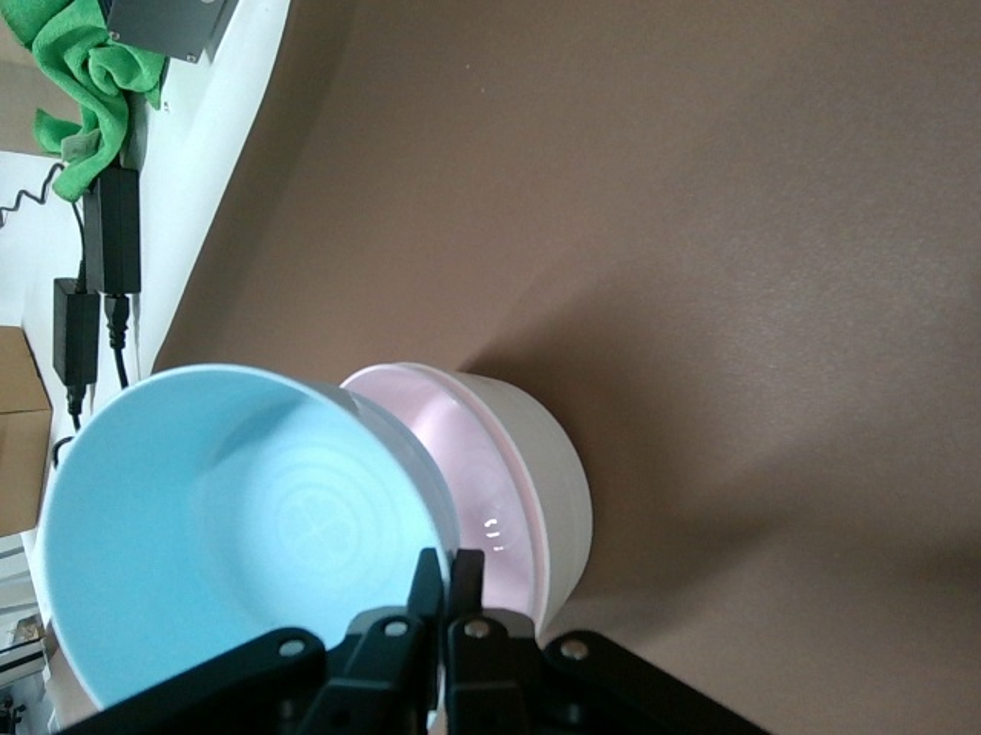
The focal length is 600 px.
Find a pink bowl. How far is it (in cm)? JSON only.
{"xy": [460, 438], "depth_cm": 24.8}
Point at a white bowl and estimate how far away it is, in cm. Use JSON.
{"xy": [564, 473], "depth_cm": 21.3}
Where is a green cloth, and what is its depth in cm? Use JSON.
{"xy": [92, 69], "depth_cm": 46.2}
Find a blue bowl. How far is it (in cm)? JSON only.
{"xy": [232, 535], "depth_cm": 20.3}
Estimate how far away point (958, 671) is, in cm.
15.5
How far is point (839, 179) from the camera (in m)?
0.163
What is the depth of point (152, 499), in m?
0.188
